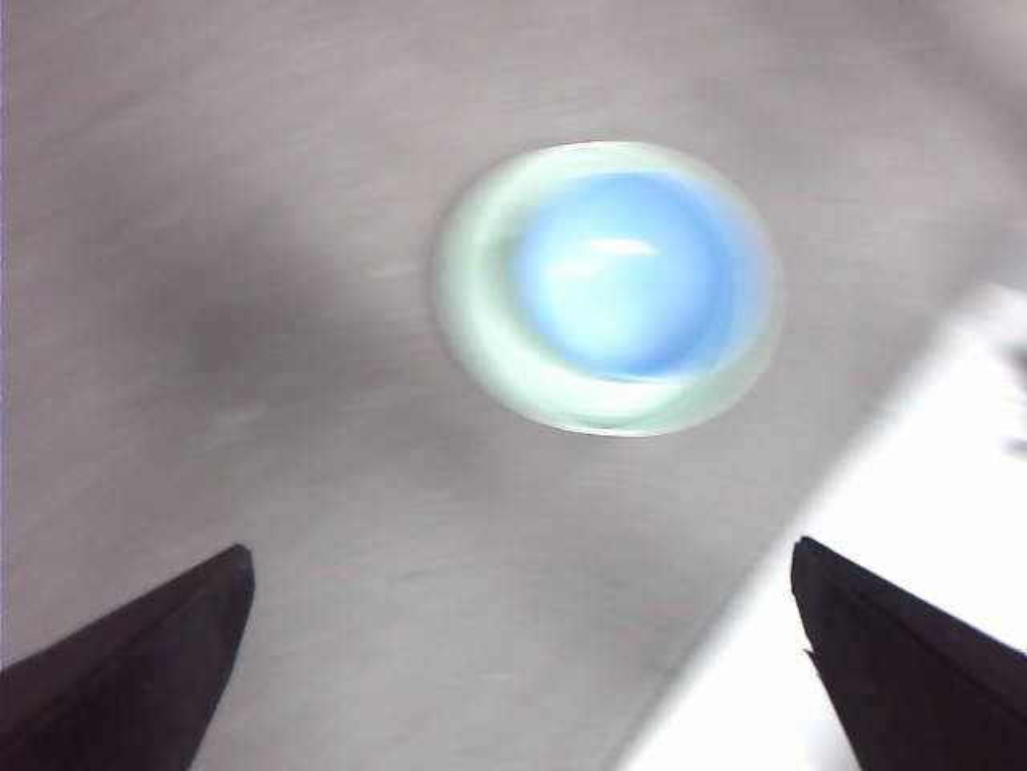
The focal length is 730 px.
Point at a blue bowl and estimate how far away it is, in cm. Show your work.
Position in the image: (628, 277)
Endpoints: (511, 281), (733, 268)
Size in pixels = √((733 - 511)² + (281 - 268)²) = 222 px
Actual size ≈ 14.0 cm
Distance = focal length · actual size / size in pixels = 730 · 14.0 / 222 = 46.0 cm
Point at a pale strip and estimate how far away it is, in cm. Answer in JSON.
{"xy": [867, 546], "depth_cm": 46.4}
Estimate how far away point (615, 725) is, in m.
0.409
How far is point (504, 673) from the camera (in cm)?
40.8
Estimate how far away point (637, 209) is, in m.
0.471
